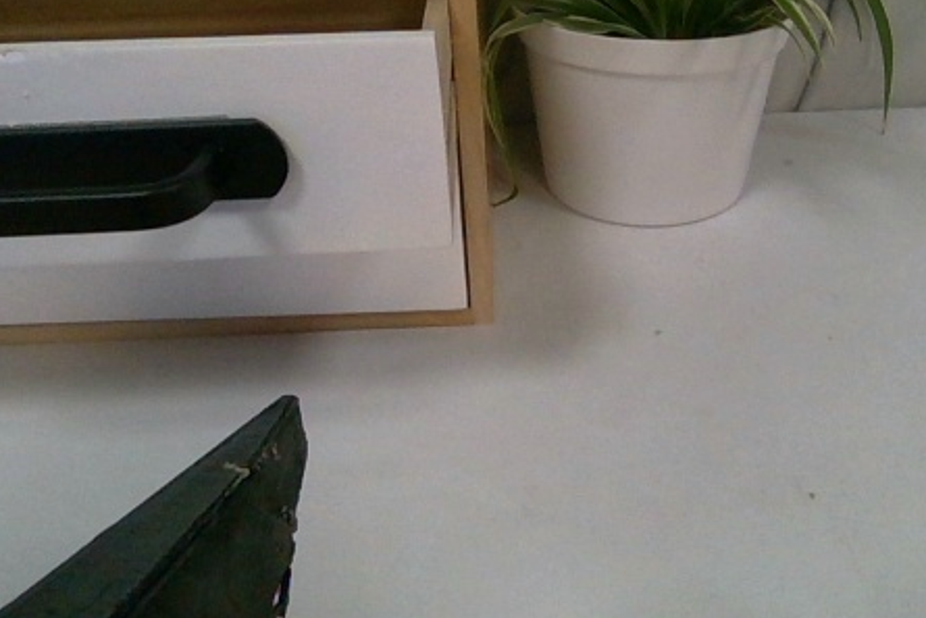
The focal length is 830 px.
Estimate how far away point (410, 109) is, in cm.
26.8
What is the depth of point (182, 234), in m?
0.283
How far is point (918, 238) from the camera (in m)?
0.522
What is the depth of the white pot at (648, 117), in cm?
52.4
